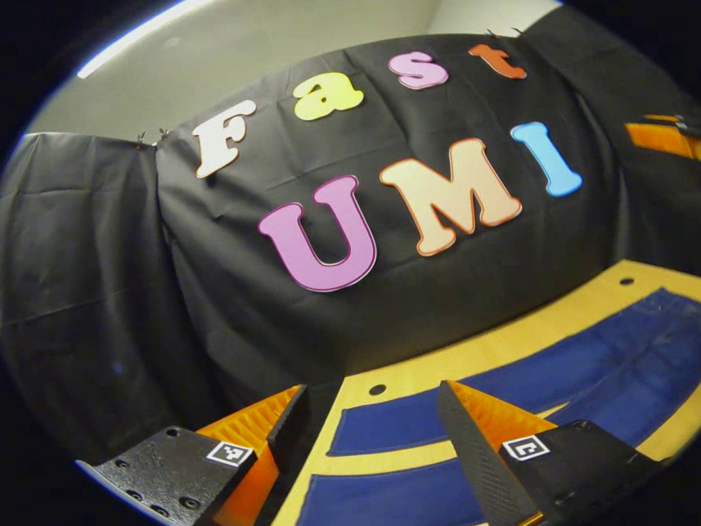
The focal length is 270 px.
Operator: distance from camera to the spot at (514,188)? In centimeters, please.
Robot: I'd estimate 60.7 centimeters.
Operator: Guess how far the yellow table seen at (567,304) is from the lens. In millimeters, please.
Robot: It's roughly 587 millimeters from the lens.
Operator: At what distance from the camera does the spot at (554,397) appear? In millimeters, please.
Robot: It's about 306 millimeters away.
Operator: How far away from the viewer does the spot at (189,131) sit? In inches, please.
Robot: It's roughly 28.3 inches from the lens.
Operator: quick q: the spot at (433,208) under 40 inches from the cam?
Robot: Yes
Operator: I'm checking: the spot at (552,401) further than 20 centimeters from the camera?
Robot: Yes
